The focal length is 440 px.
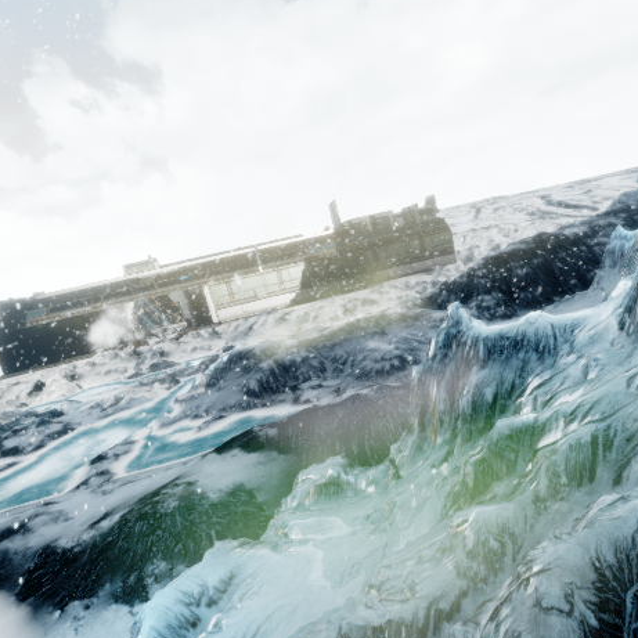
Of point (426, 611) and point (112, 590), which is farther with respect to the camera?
point (112, 590)

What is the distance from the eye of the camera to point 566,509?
2.92 m

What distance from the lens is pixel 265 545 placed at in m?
6.13

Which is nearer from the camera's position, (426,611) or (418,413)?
(426,611)

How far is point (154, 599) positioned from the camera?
550cm

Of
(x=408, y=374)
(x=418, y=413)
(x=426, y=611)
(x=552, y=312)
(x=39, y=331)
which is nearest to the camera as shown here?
(x=426, y=611)

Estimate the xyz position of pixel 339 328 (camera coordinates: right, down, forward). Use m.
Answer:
(0.88, 0.45, 17.60)

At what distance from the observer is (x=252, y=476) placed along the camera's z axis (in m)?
8.99

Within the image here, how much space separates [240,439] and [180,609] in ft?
18.6

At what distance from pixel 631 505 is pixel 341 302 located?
29.1 meters

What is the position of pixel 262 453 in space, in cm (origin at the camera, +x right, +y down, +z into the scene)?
(-124, 304, 983)

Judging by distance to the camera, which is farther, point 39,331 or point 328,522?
point 39,331

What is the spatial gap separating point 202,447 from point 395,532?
9641 mm

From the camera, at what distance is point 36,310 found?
3184 cm

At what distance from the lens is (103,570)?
734cm

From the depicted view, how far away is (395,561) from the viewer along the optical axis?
418 cm

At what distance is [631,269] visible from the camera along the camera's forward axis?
19.7ft

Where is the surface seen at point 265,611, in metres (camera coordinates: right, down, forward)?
(-0.61, 3.35, 4.85)

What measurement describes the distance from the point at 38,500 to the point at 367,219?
27.7 m

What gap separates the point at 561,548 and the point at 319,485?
5.75 meters

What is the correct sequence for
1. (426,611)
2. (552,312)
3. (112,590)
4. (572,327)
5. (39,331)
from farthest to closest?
(39,331) > (552,312) > (112,590) > (572,327) > (426,611)

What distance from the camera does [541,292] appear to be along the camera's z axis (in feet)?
62.4

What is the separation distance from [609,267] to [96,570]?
54.3 feet
